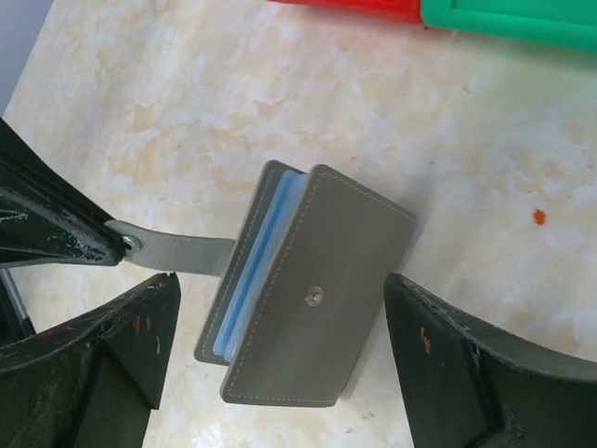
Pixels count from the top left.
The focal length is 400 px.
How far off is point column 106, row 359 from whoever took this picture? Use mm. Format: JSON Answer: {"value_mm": 89}
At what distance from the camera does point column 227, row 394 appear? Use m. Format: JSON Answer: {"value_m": 0.162}
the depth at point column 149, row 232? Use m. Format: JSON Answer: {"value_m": 0.166}
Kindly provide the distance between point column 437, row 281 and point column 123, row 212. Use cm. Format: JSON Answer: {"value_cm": 27.6}
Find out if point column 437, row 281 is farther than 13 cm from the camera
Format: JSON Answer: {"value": true}
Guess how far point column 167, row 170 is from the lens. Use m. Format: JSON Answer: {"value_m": 0.330}
